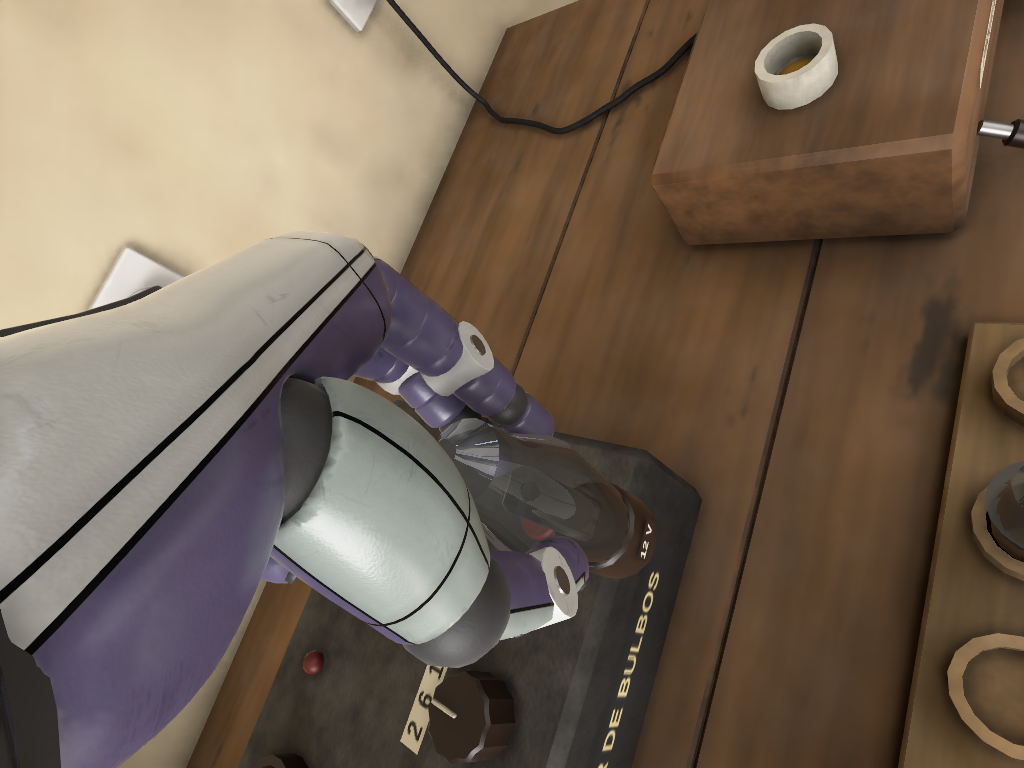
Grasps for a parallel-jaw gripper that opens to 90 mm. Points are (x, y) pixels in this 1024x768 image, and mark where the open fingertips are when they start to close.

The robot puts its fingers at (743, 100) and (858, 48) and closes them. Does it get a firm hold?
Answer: Yes

